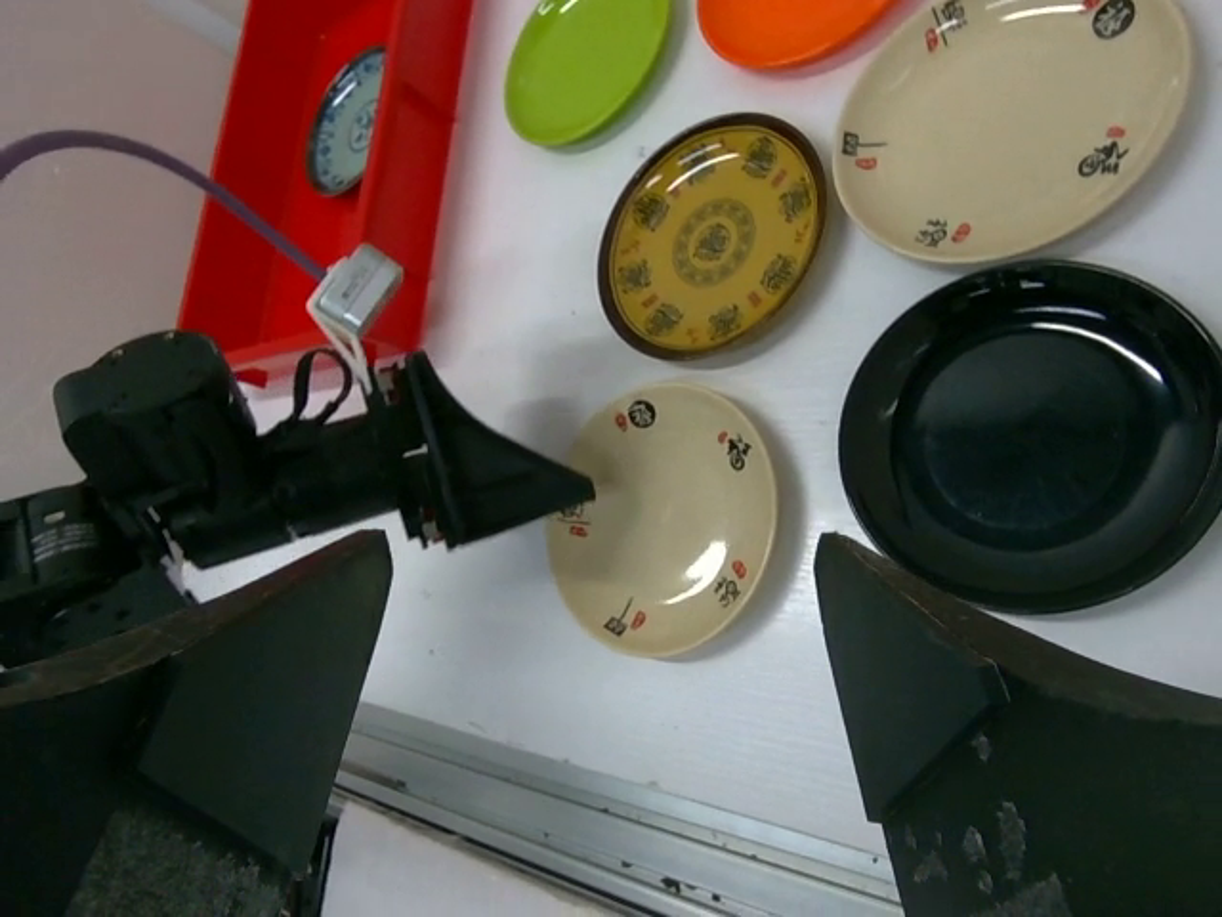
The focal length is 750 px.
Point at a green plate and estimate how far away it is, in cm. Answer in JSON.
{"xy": [583, 58], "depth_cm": 54.0}
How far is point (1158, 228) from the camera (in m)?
0.309
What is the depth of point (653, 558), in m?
0.424
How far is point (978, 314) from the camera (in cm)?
33.5
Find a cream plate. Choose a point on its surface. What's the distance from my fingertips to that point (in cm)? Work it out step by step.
Where the fingertips would meet: pixel (598, 549), depth: about 14.9 cm
Cream plate: pixel (999, 123), depth: about 35.6 cm
Forward = object depth - fingertip depth = 35.6 - 14.9 = 20.7 cm
Right of the fingertips: about 18.4 cm
Down from the fingertips: about -17.7 cm
Distance = sqrt(forward^2 + right^2 + down^2) = sqrt(20.7^2 + 18.4^2 + (-17.7)^2) = 32.9 cm
